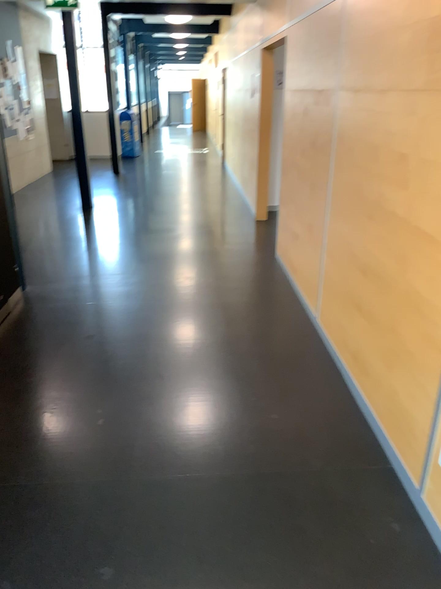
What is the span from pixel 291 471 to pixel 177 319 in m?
1.68

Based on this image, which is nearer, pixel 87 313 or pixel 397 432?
pixel 397 432

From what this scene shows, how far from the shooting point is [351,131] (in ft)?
8.55

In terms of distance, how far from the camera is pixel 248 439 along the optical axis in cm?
236

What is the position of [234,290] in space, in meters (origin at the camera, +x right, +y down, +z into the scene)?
(0.12, 0.02, 4.14)

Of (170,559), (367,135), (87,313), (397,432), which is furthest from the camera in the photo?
(87,313)

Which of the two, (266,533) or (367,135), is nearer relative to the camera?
(266,533)

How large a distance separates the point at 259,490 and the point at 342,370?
1.07 m

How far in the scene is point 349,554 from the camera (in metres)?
1.78

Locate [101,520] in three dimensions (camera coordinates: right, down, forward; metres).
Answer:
(-0.46, 0.90, 1.91)

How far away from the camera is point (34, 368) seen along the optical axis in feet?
9.70

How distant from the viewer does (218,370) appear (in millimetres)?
2961

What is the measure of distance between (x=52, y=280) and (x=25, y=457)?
7.64 feet

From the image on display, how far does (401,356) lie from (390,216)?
61cm

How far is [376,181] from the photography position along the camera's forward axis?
2281mm

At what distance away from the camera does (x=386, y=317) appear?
7.25 feet

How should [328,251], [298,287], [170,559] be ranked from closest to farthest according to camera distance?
[170,559] < [328,251] < [298,287]

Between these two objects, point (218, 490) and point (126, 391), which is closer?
point (218, 490)

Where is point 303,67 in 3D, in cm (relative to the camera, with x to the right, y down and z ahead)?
(62, -164, 363)

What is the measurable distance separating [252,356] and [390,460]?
114 centimetres

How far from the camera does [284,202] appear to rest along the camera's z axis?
424 centimetres

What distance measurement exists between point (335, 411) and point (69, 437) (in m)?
1.35

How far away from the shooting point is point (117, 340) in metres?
3.30
